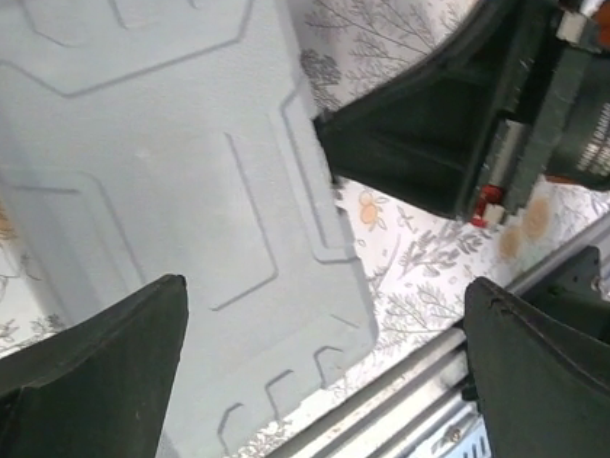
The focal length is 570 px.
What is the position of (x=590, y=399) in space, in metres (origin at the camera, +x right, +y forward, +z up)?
(0.040, 0.076, -0.024)

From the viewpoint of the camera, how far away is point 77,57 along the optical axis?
18.6 centimetres

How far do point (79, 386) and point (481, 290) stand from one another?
0.298 feet

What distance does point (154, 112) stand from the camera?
20.3 cm

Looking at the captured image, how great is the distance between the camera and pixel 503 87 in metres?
0.214

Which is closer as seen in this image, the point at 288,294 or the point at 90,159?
the point at 90,159

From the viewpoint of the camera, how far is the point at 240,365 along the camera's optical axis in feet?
0.793

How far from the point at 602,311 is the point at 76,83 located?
39.8 cm

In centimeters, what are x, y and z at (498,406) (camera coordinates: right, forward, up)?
(4.2, 11.9, -3.8)

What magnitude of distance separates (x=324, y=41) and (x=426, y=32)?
8.4cm

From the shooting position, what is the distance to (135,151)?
0.202 metres

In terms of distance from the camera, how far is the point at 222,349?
0.771ft

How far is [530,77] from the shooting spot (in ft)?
0.706

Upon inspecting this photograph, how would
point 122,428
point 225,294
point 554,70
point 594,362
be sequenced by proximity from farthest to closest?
1. point 225,294
2. point 554,70
3. point 122,428
4. point 594,362

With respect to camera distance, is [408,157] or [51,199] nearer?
[51,199]

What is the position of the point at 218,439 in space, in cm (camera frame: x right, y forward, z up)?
(-3.6, 24.3, -8.9)

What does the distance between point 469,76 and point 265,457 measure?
231mm

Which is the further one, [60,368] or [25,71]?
[25,71]

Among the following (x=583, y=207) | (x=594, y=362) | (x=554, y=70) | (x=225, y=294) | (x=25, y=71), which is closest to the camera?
(x=594, y=362)

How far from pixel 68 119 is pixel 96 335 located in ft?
0.353

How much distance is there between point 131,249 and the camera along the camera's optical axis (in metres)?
0.207

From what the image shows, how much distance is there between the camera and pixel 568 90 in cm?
20.3

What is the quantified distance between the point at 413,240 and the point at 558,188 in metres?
0.189
